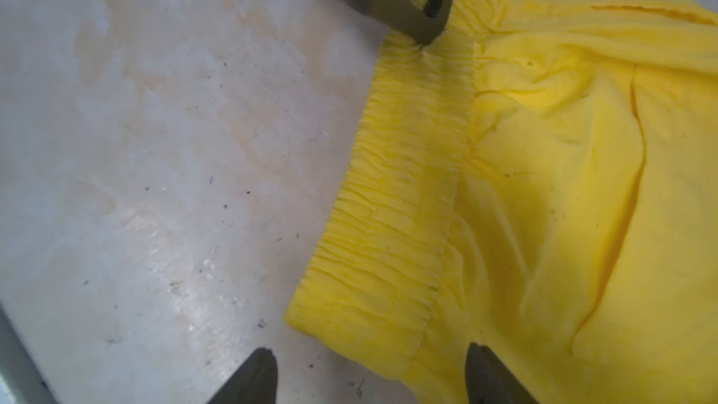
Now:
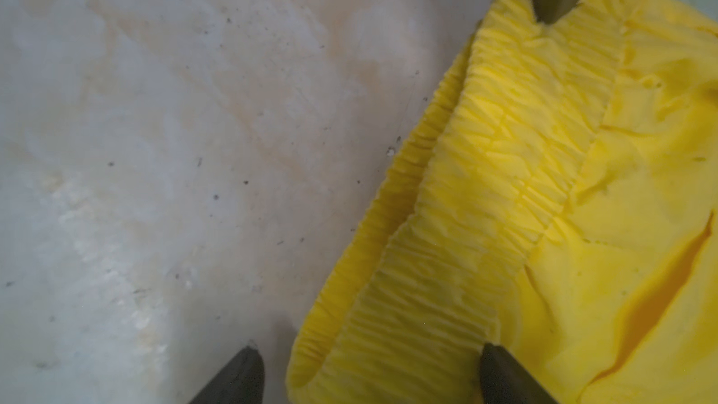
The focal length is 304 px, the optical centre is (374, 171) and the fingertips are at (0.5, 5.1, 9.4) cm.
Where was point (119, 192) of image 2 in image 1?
[154, 209]
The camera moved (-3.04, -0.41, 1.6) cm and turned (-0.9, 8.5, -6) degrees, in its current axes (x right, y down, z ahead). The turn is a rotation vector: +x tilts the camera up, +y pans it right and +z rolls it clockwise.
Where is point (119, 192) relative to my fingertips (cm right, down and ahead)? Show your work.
Match in image 1: (154, 209)
Lens distortion: small
Corrected for the turn = (154, 209) rotated by (0.9, -8.5, 6) degrees = (74, 180)
Parallax in x = 74 - 119 = -45 px
Pixels from centre = 74 - 374 = -300 px
Depth = (focal length * move right - pixels from centre * move ahead) / parallax = (304 * (-3.04) - (-300) * 1.6) / (-45) = (-924.16 - (-480)) / (-45) = -444.16 / (-45) = 9.9 cm
Right of the camera = (x - centre x) * depth / focal length = (119 - 374) * 9.9 / 304 = -8.3 cm
Down from the camera = (y - centre y) * depth / focal length = (192 - 171) * 9.9 / 304 = 0.7 cm
Offset = (right, down, depth) - fingertips = (-8.3, 0.7, 9.9) - (0.5, 5.1, 9.4) = (-8.8, -4.4, 0.5) cm
Between the fingers? no
